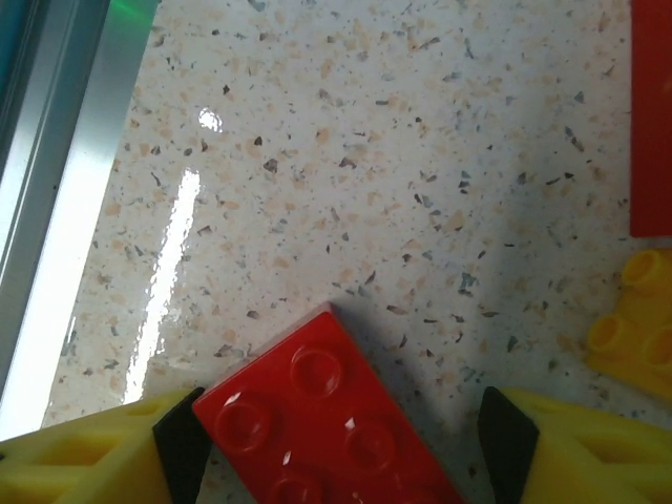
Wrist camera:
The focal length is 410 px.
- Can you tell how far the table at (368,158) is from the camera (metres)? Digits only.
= 0.096
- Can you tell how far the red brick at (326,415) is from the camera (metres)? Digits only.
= 0.081
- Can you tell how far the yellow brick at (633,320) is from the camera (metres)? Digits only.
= 0.086
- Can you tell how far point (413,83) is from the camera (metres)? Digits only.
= 0.096
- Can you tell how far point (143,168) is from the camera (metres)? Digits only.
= 0.095
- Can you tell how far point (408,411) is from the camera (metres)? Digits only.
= 0.095
